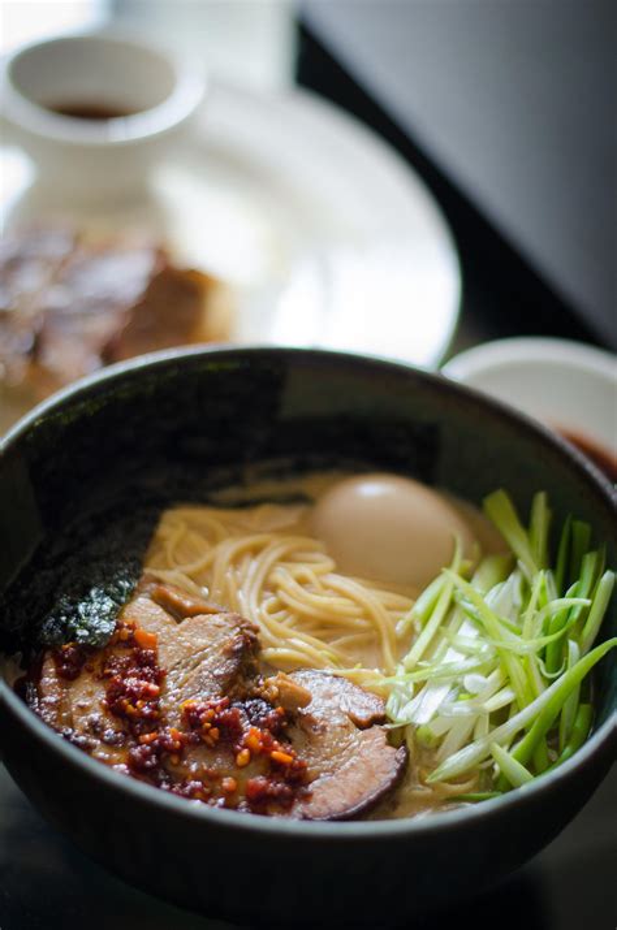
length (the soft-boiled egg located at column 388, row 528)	0.053 m
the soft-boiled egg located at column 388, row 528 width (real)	0.035 m
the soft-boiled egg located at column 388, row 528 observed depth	0.535 m
